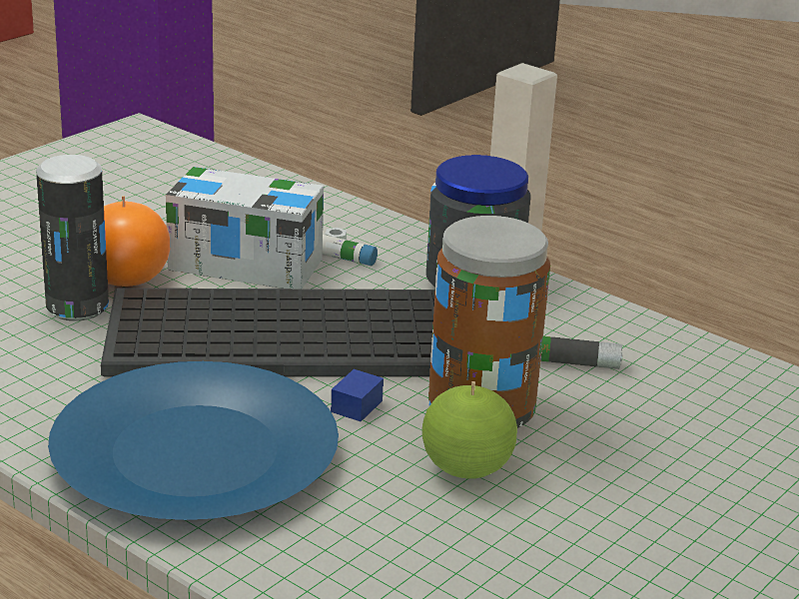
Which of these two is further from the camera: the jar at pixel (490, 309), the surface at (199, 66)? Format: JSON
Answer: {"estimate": "surface at (199, 66)"}
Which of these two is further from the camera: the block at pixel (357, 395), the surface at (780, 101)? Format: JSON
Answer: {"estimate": "surface at (780, 101)"}
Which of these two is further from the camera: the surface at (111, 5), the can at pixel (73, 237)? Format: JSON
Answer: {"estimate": "surface at (111, 5)"}
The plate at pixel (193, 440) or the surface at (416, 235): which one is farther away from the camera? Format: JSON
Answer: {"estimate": "surface at (416, 235)"}
